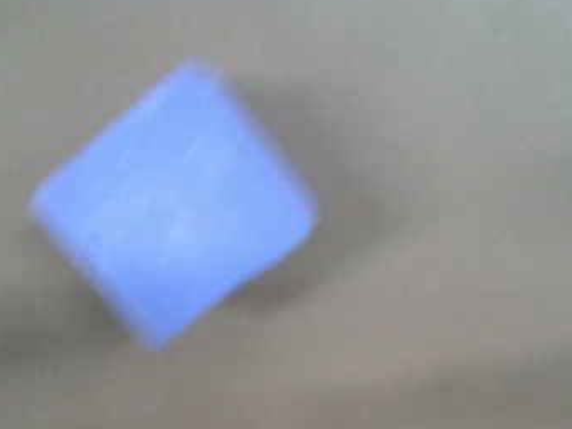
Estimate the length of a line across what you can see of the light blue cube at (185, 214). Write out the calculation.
Physical size: about 5.7 cm
Edges: (110, 126), (243, 282)
Apparent size = sqrt((243 - 110)^2 + (282 - 126)^2) = 205 px
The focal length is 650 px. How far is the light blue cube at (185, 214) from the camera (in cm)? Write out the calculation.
Distance = focal length * physical size / apparent size = 650 * 5.7 / 205 = 18.1 cm
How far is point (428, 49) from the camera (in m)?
0.224
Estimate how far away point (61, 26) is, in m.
0.231
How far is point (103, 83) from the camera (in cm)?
23.5
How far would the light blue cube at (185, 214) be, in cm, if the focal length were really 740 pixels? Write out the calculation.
Distance = focal length * physical size / apparent size = 740 * 5.7 / 205 = 20.6 cm
